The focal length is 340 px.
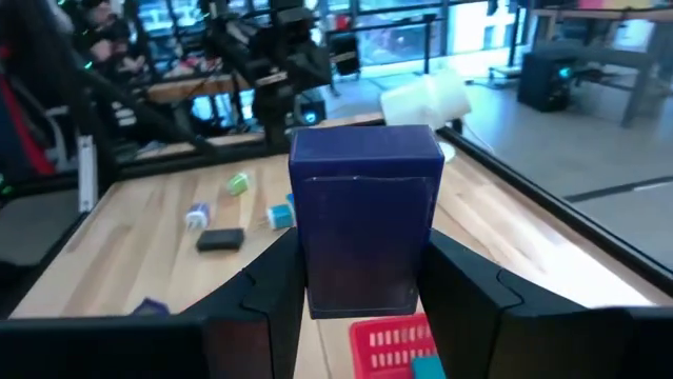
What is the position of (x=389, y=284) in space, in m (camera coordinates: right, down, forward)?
(0.016, 0.029, 0.103)

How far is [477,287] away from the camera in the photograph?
6.7 centimetres

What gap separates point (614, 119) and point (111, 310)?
3.509 metres

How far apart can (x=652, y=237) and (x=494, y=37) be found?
3.493 metres

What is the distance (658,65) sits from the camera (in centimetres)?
249.9

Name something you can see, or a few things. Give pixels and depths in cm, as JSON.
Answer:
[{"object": "purple block", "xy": [365, 220], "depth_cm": 8.8}]

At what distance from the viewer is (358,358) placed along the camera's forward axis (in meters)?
0.273

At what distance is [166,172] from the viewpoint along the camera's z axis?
28.93 inches

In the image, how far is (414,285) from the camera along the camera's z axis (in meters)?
0.103

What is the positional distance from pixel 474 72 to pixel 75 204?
4.082 metres

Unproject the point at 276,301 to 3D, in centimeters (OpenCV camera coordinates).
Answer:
(-1.1, 2.1, 6.5)

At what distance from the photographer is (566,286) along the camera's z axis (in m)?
0.380

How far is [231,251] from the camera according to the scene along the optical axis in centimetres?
48.5

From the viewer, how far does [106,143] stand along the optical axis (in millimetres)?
680

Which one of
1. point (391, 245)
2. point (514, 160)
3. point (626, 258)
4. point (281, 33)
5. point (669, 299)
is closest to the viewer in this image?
point (391, 245)

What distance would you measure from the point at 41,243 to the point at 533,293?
27.58 inches

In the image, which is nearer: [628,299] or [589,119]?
[628,299]

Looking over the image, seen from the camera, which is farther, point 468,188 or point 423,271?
point 468,188
